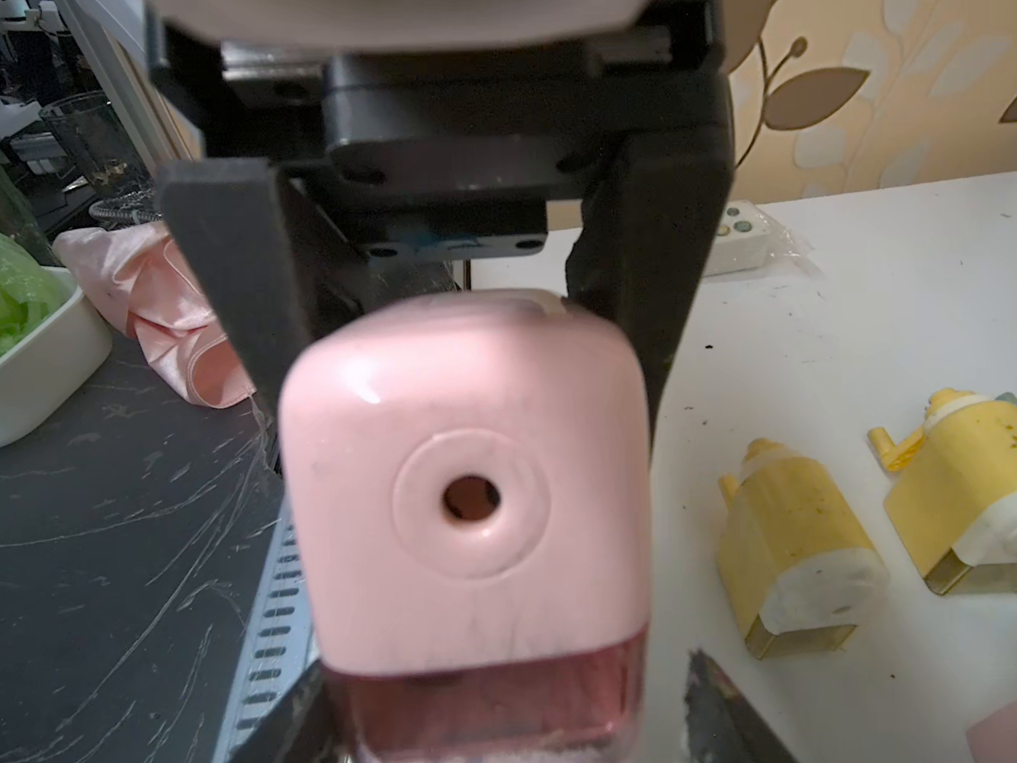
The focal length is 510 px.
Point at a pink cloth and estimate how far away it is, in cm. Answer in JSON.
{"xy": [132, 270], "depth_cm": 44.8}
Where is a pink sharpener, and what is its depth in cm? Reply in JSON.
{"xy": [463, 417], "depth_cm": 6.8}
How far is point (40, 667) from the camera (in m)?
0.295
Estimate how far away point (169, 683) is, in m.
0.283
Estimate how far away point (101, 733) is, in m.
0.269
